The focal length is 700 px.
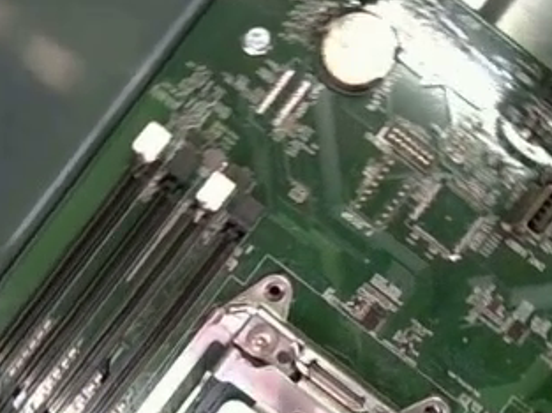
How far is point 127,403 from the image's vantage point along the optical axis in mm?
191

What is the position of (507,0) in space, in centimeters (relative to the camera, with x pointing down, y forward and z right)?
(-6.2, 21.4, 6.9)

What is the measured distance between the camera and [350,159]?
0.20m

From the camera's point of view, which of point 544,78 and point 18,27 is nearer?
point 18,27

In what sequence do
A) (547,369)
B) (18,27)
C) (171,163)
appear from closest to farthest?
(18,27), (171,163), (547,369)

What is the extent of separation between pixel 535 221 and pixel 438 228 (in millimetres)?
25

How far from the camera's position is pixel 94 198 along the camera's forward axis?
192mm

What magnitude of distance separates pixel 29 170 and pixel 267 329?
2.94 inches

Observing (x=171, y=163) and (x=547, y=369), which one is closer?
(x=171, y=163)

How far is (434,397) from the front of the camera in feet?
0.64

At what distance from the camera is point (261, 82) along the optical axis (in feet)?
0.64

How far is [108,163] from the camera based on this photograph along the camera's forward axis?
7.58 inches

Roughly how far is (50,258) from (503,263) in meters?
0.13

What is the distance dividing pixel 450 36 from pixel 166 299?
0.11 m

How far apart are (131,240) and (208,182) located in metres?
0.03

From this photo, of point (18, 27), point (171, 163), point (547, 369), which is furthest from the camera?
point (547, 369)

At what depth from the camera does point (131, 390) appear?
191mm

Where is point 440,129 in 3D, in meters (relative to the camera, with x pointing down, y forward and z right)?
(-0.021, 0.198, 0.045)

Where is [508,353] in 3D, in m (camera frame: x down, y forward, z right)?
(0.041, 0.197, 0.065)

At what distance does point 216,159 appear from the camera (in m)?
0.19

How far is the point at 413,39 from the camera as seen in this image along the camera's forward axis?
0.20 meters

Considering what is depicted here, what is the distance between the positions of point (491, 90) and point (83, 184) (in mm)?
116

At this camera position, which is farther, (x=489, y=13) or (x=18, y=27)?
(x=489, y=13)
